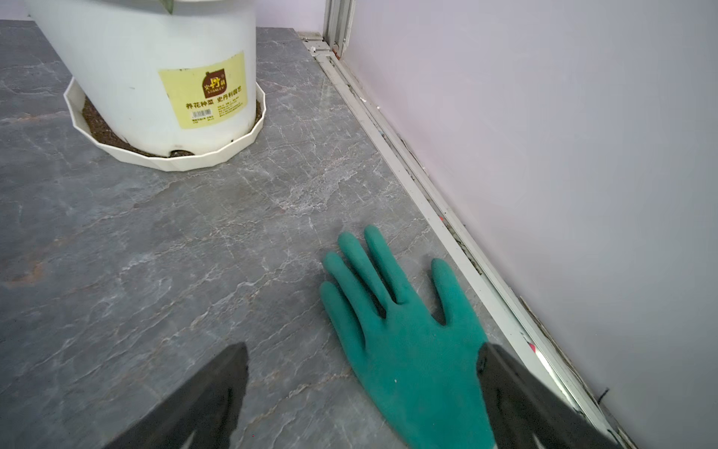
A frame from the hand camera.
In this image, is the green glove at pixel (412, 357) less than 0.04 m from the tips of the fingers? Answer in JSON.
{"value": false}
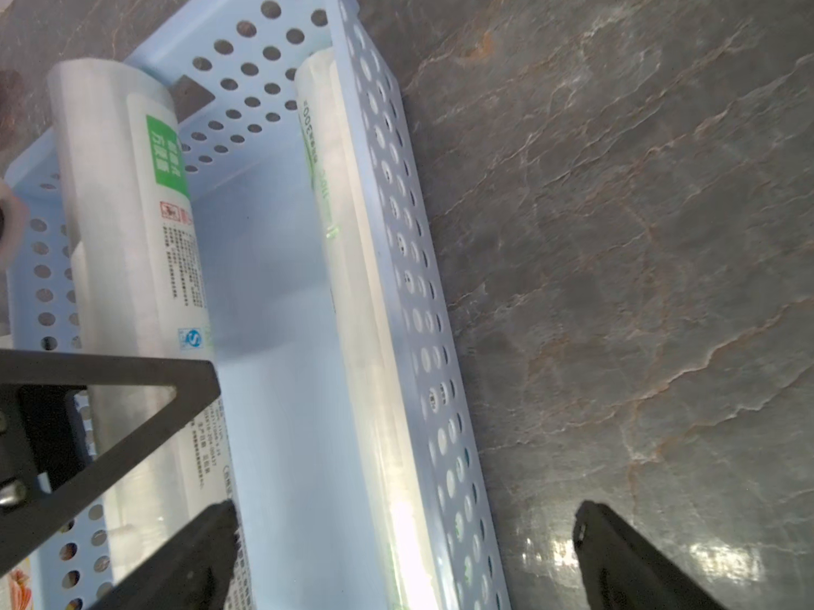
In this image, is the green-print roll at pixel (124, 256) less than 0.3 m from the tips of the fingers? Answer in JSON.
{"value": true}
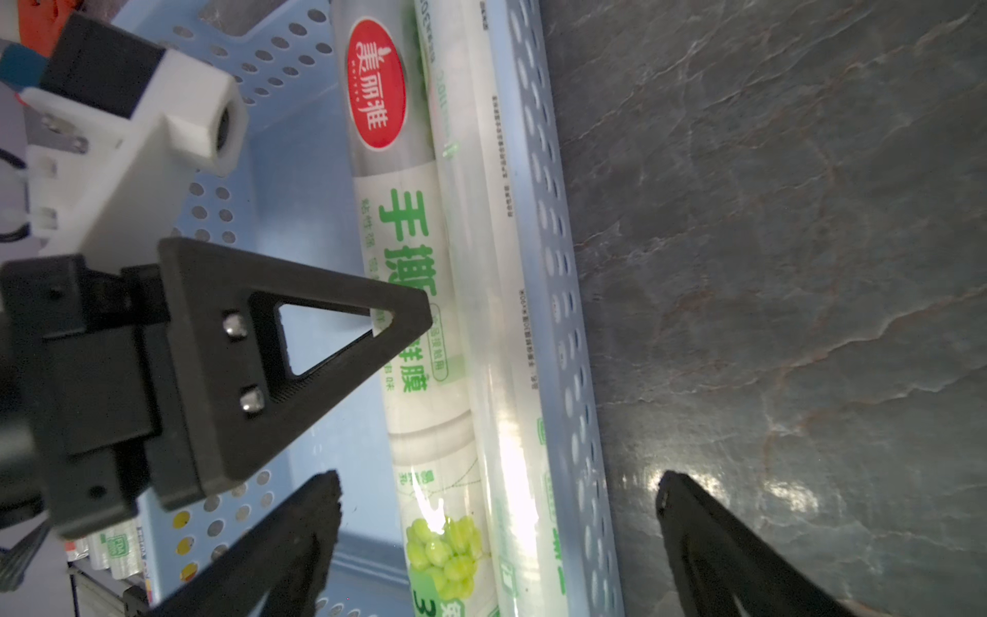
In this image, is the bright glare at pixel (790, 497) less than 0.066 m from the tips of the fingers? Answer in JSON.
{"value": false}
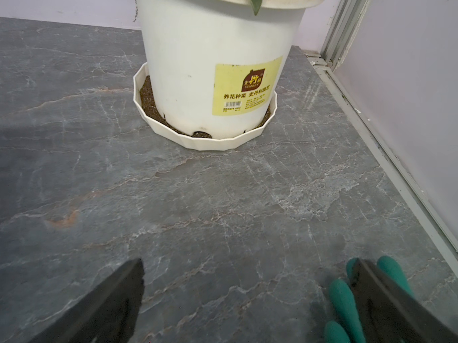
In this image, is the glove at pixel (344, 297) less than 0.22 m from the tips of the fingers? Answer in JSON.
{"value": true}
